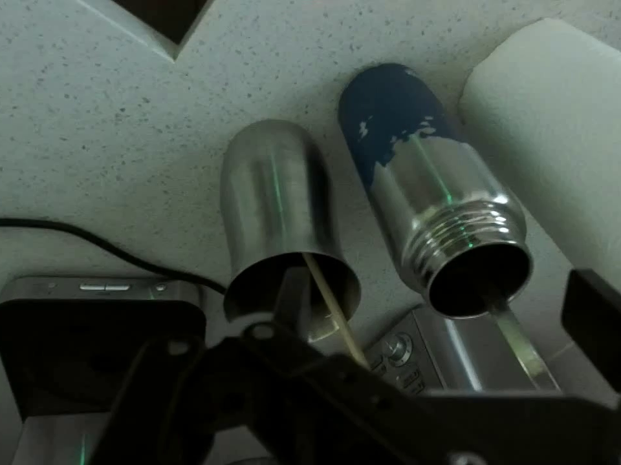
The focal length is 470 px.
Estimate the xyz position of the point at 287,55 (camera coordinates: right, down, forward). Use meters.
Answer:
(-0.016, -0.128, 0.346)

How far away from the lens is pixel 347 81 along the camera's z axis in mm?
364

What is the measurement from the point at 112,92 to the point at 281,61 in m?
0.12

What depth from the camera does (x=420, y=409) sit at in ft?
0.26

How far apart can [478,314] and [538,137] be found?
0.411ft

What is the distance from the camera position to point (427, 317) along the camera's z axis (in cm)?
52.2

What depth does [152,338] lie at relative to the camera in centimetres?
46.0

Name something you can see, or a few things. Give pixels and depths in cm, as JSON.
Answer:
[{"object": "silver bottle", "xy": [447, 206], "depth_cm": 22.7}, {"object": "plain waisted steel vessel", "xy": [276, 187], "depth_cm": 30.9}]

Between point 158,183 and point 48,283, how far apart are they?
0.441 feet

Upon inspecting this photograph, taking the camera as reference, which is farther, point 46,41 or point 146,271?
point 146,271

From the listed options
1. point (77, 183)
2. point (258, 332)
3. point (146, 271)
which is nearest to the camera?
point (258, 332)

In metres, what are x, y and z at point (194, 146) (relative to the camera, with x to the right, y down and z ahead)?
(-0.090, -0.068, 0.381)

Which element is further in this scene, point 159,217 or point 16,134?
point 159,217

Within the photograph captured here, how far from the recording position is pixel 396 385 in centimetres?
50.4

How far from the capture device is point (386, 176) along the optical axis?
10.53 inches

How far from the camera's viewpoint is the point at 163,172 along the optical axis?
39.1cm

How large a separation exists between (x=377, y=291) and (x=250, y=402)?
1.354ft

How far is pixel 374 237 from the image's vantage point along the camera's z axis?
46.7 cm
